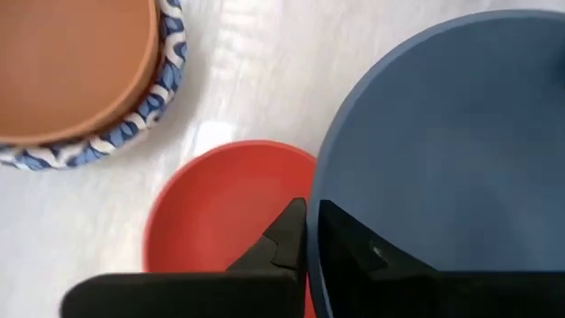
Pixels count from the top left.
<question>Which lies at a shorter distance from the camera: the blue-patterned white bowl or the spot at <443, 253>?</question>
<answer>spot at <443, 253></answer>
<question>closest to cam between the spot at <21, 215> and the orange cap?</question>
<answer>Orange cap not found</answer>
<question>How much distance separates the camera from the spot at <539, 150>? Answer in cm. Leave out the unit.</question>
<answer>12.4</answer>
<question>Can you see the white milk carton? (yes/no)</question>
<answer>No</answer>
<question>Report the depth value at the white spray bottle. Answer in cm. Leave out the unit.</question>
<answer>Not in view</answer>
